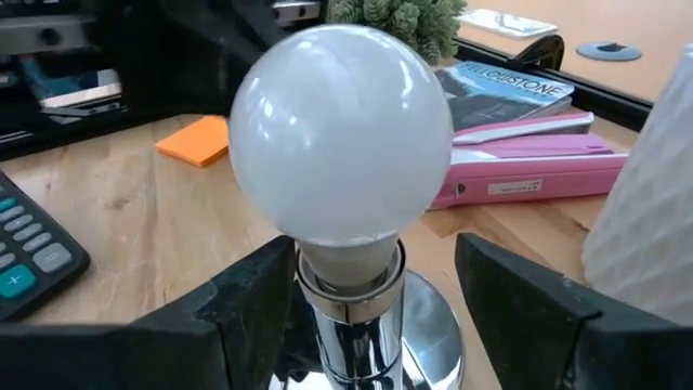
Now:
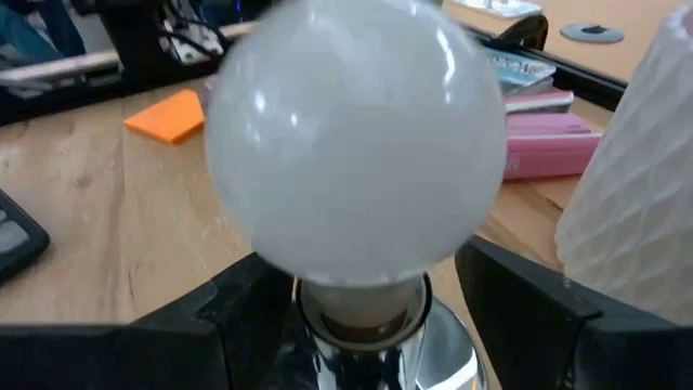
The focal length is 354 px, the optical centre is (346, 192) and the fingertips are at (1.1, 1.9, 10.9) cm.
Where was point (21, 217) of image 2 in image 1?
[63, 237]
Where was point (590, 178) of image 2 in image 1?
[616, 200]
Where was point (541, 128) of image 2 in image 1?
[562, 149]
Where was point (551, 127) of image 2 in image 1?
[572, 147]
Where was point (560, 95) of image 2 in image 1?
[579, 115]
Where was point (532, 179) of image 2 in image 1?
[554, 199]
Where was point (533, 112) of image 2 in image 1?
[552, 132]
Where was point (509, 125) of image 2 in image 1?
[528, 145]
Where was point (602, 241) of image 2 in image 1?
[632, 263]
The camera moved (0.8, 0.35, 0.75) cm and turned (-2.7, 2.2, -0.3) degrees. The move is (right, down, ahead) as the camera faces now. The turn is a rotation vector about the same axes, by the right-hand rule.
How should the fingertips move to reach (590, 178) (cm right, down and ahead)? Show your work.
In image 1: (616, 200)
Lens distortion: small
Corrected for the turn = (616, 200) rotated by (2.7, -2.2, 0.3) degrees = (595, 185)
Shift in y = 185 − 178 = 7 px, too small to triangulate
Estimated depth ≈ 16.7 cm
Right of the camera ≈ 11.7 cm
Down from the camera ≈ -0.7 cm
From the fingertips = (right, down, depth) − fingertips = (11.7, -0.7, 16.7) − (1.1, 1.9, 10.9) = (10.6, -2.6, 5.8) cm
Is that point where the fingertips would close? no
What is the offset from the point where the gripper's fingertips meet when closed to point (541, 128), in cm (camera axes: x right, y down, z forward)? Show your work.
In image 1: (562, 149)
Lens distortion: small
Corrected for the turn = (562, 149) rotated by (2.7, -2.2, 0.3) degrees = (545, 134)
Shift in y = 134 − 128 = 6 px, too small to triangulate
Estimated depth ≈ 25.3 cm
Right of the camera ≈ 14.1 cm
Down from the camera ≈ -4.6 cm
From the fingertips = (right, down, depth) − fingertips = (14.1, -4.6, 25.3) − (1.1, 1.9, 10.9) = (13.0, -6.5, 14.4) cm
Is that point where the fingertips would close? no
